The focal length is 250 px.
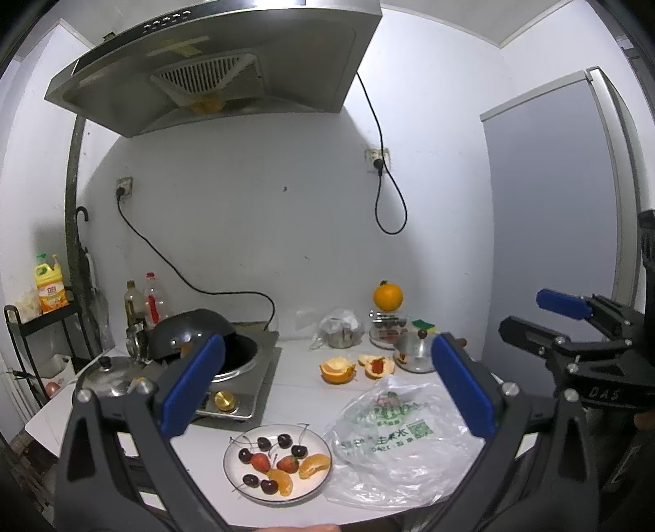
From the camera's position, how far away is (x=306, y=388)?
1.938 ft

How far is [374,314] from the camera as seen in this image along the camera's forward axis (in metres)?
0.805

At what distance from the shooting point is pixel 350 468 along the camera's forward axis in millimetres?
325

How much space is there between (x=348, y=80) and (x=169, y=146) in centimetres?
68.6

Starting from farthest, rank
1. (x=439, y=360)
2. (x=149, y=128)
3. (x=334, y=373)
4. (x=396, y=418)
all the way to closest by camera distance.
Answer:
(x=149, y=128)
(x=334, y=373)
(x=396, y=418)
(x=439, y=360)

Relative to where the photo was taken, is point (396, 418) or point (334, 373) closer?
point (396, 418)

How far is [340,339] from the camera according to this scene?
80.5 centimetres

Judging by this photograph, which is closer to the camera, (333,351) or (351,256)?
(333,351)

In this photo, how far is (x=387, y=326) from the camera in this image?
0.782 metres

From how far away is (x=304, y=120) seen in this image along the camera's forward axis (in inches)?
31.07

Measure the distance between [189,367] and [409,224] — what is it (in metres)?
0.899

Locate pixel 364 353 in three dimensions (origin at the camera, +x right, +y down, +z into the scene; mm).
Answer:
(118, 282, 770)

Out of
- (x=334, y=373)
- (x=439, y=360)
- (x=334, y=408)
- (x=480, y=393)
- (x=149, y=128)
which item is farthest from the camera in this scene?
(x=149, y=128)

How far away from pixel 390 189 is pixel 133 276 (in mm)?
1044

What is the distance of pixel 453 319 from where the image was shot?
96.5 centimetres

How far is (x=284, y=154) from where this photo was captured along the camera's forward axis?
0.800 metres

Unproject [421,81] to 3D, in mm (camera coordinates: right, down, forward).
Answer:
(401, -786, 806)

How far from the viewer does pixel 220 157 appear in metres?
0.772

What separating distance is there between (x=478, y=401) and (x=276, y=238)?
0.816 m

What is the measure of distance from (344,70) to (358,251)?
1.939ft

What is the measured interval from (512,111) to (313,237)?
800mm

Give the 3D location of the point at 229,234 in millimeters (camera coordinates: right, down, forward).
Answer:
(-338, -108, 814)

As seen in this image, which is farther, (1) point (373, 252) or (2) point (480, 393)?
(1) point (373, 252)
